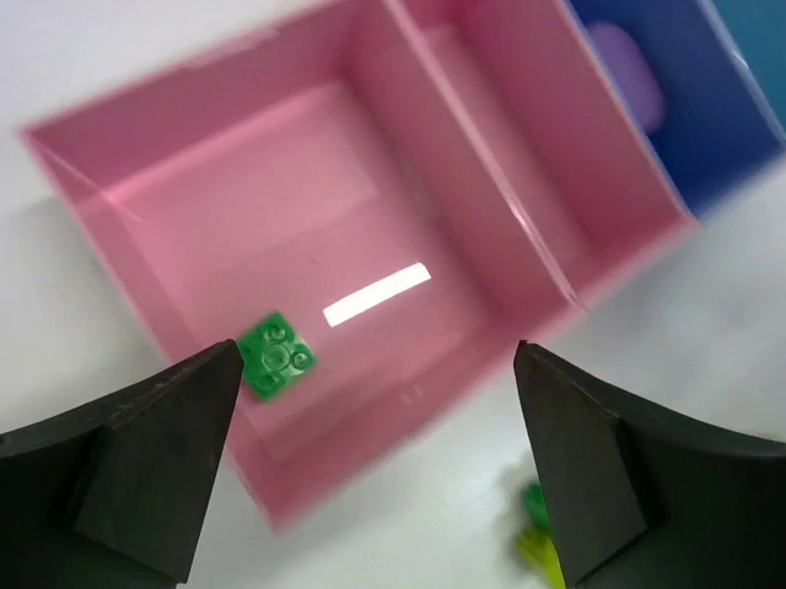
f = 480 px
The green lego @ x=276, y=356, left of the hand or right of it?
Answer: left
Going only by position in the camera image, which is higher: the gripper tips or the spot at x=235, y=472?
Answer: the gripper tips
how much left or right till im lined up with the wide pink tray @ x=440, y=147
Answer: right: 2.8 cm
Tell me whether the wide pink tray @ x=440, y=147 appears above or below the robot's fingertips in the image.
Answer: above
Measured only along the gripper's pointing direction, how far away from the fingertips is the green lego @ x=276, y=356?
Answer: 4.0 cm
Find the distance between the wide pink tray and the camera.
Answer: 22.8 cm
